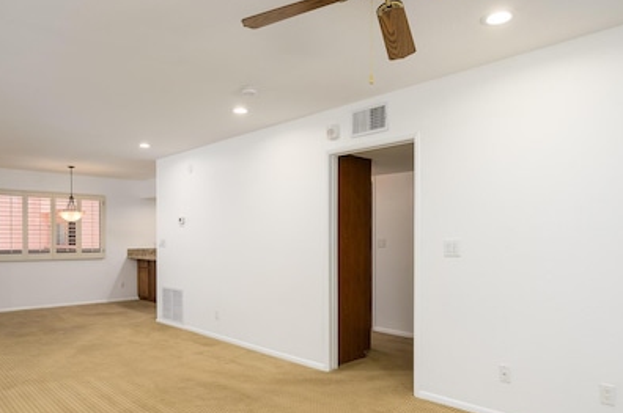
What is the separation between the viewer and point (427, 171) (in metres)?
3.75

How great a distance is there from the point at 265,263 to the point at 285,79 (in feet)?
7.26

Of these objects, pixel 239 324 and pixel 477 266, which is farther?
pixel 239 324

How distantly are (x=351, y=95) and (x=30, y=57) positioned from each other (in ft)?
8.19

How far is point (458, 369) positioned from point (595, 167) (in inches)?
67.4

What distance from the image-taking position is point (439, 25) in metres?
2.83

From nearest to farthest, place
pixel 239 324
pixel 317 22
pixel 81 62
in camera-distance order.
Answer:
pixel 317 22 → pixel 81 62 → pixel 239 324

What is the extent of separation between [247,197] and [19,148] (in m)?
3.47

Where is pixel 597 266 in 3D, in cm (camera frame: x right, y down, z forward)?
(177, 38, 289)

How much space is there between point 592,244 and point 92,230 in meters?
8.73

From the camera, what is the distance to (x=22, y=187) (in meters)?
8.20

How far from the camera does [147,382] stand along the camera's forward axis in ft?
13.0

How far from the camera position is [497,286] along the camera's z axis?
3.29 metres

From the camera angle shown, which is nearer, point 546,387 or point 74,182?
point 546,387

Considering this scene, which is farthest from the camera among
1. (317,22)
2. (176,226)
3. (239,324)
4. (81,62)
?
(176,226)

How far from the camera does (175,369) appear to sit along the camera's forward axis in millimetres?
4367

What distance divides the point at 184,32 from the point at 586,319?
3085 mm

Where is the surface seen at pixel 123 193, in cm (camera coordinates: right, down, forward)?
(-402, -25, 950)

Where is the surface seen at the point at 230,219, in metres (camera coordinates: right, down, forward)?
(-1.03, 0.17, 5.65)

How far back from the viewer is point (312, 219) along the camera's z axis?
4632 mm

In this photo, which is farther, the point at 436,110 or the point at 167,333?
the point at 167,333

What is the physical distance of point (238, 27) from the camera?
9.20ft

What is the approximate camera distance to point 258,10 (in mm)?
2617
